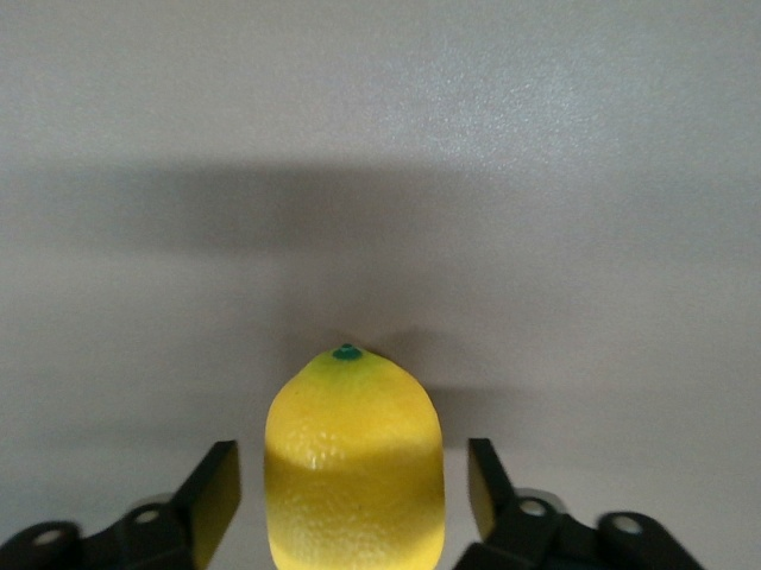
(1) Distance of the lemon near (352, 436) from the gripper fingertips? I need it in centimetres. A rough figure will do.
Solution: 5 centimetres
